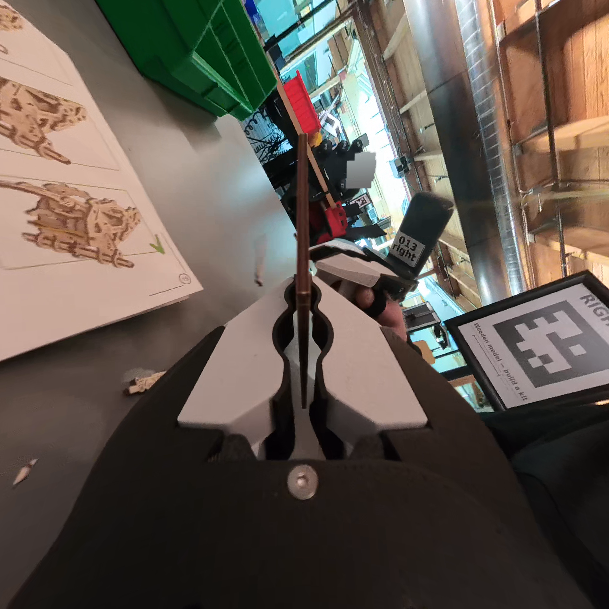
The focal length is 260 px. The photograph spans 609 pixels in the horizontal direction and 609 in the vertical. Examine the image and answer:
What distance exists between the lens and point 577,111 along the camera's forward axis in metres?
2.783

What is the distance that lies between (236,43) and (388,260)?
37.5 centimetres

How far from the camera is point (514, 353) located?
56.1 centimetres

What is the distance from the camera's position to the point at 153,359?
12.8cm

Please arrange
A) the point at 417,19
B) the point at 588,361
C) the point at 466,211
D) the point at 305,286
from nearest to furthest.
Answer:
the point at 305,286
the point at 588,361
the point at 417,19
the point at 466,211

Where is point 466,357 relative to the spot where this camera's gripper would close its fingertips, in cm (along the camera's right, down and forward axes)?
(38.0, 14.0, 44.9)

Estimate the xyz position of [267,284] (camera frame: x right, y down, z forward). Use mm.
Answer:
(-44, -23, 303)

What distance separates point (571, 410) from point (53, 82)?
534 mm

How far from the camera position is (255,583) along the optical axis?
0.125 ft

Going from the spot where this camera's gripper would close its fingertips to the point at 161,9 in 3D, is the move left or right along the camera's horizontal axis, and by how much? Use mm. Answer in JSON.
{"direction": "left", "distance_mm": 114}

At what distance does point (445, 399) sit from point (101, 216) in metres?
0.149

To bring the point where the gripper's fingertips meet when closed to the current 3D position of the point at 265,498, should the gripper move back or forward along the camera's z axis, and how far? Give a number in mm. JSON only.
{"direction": "back", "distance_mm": 105}

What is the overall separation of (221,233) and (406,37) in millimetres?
6727

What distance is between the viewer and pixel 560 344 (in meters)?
0.533

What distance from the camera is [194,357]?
0.269 feet

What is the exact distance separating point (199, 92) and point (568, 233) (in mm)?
4670

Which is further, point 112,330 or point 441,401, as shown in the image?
point 112,330

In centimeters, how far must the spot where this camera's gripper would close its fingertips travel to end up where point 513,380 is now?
61.7

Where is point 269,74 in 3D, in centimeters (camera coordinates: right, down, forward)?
(-5.2, -33.6, 37.3)

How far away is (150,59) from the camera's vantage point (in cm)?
22.0

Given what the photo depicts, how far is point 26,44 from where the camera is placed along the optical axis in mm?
113

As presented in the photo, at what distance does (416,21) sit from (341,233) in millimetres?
3097

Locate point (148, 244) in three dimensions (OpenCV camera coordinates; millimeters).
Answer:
(-77, -30, 126)

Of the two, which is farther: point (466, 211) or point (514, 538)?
point (466, 211)

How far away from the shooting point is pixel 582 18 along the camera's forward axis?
93.04 inches

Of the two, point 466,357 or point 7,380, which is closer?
point 7,380

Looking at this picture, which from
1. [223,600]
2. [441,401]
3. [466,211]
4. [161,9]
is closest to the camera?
[223,600]
